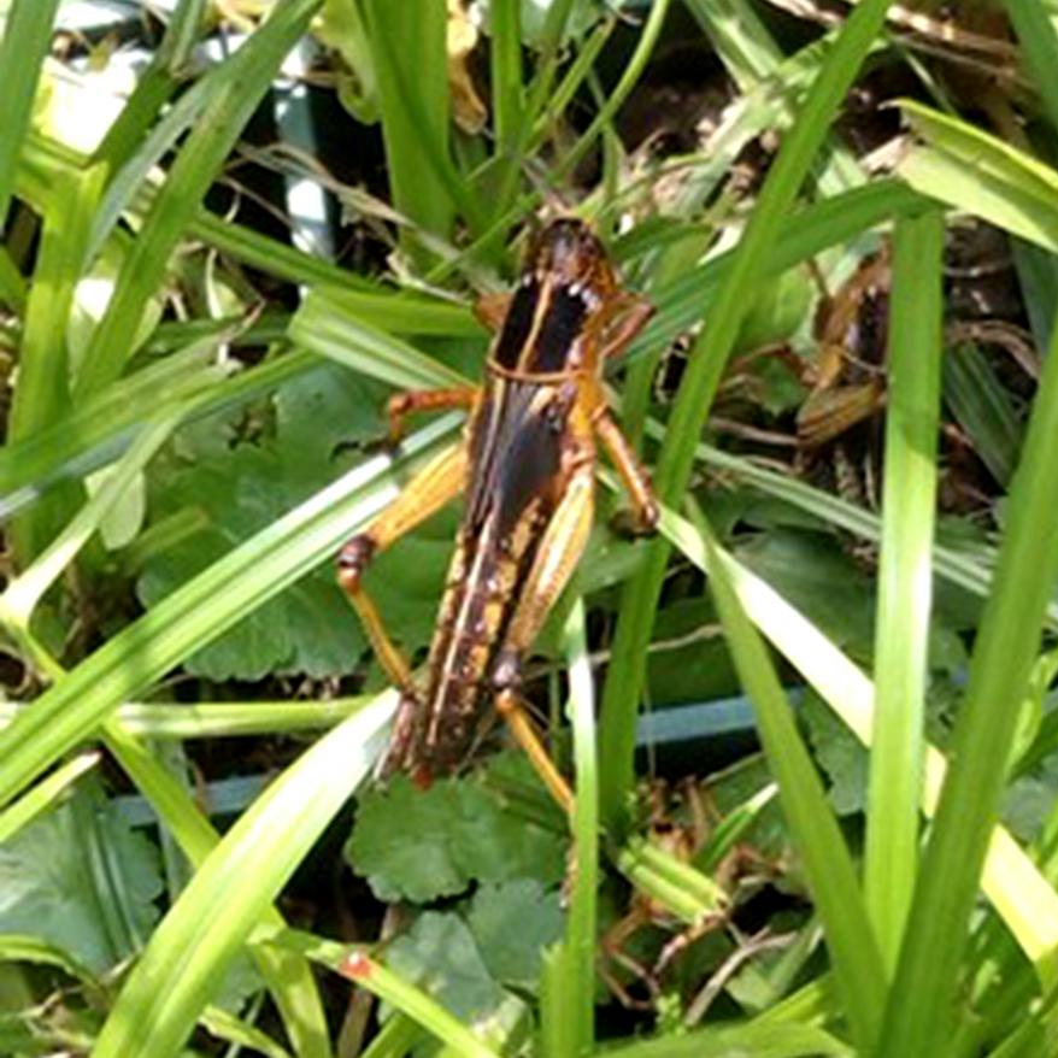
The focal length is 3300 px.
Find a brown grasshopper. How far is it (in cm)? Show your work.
Location: (511, 499)
Endpoints: (424, 779), (583, 224)
Size in pixels = sqrt((583 - 424)**2 + (779 - 224)**2) = 577 px
Actual size ~ 4.2 cm
Depth = focal length * actual size / size in pixels = 3300 * 4.2 / 577 = 24.0 cm
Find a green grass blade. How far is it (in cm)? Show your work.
Location: (901, 579)
Endpoints: (889, 970), (920, 217)
Size in pixels = sqrt((920 - 889)**2 + (970 - 217)**2) = 754 px
Actual size ~ 5.2 cm
Depth = focal length * actual size / size in pixels = 3300 * 5.2 / 754 = 22.8 cm
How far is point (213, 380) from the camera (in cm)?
24.9
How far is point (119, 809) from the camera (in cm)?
25.0
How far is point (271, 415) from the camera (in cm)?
26.2
